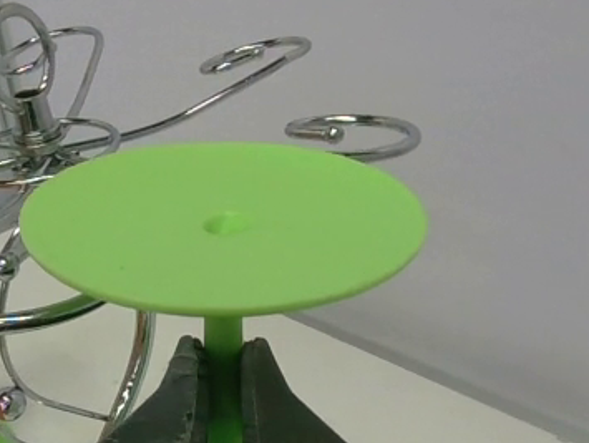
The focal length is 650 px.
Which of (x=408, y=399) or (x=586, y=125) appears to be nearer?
(x=586, y=125)

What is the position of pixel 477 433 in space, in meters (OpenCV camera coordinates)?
(0.149, 0.174, 0.530)

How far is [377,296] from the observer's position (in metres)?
0.634

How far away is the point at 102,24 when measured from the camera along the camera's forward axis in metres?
0.714

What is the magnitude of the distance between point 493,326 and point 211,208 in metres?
0.494

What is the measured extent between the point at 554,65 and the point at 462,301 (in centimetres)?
21.2

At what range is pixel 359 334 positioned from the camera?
66.3 cm

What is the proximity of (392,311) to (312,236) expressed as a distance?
533 mm

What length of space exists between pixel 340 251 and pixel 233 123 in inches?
22.13

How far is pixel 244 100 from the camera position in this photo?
0.635 meters

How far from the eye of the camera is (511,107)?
0.490 m

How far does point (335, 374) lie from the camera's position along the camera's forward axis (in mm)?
594

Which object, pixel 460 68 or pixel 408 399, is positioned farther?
pixel 408 399

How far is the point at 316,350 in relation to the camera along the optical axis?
62.3 cm

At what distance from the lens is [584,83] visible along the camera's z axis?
0.455 m

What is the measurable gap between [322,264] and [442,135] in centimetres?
44.5

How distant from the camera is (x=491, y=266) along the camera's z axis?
21.56 inches

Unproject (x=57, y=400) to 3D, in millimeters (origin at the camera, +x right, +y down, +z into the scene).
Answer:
(-215, 162, 556)

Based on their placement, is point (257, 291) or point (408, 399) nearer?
point (257, 291)

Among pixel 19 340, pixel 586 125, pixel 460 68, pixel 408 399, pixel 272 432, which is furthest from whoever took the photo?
pixel 19 340

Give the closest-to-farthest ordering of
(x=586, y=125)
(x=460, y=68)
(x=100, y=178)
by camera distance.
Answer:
1. (x=100, y=178)
2. (x=586, y=125)
3. (x=460, y=68)

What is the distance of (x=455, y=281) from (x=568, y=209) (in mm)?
118

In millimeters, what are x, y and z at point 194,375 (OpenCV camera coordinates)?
(-18, 28, 113)
